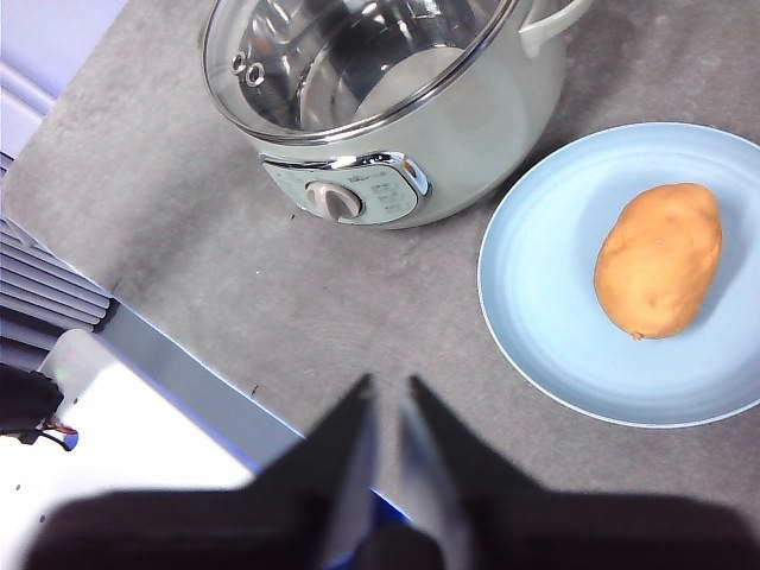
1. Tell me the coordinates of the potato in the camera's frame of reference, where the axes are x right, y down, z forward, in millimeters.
(148, -18, 294)
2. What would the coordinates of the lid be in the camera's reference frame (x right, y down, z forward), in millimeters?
(-72, -180, 456)
